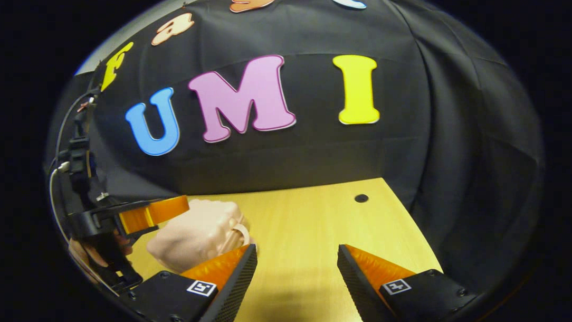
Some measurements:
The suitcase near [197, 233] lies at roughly 33.8 cm from the camera.
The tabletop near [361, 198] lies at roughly 58.1 cm from the camera.
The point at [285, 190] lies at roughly 75.0 cm from the camera.
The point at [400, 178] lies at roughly 65.9 cm from the camera.
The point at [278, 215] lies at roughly 58.8 cm from the camera.
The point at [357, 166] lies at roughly 65.0 cm from the camera.
